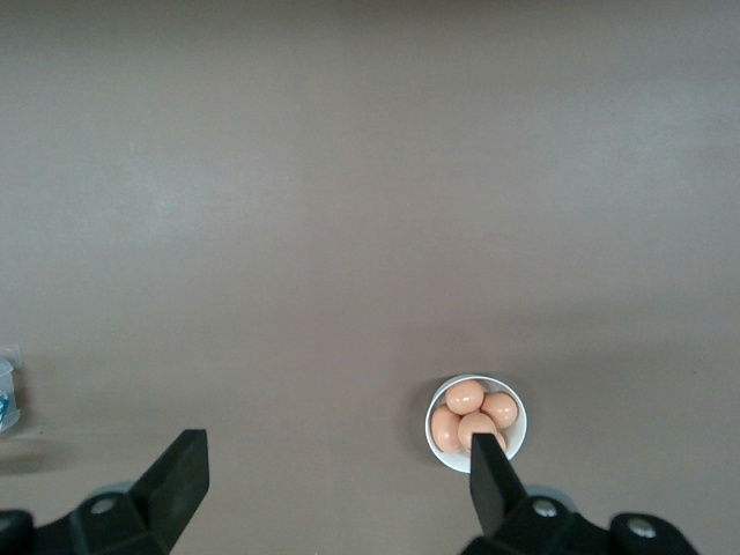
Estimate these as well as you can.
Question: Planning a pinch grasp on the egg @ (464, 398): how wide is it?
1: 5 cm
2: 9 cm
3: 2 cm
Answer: 1

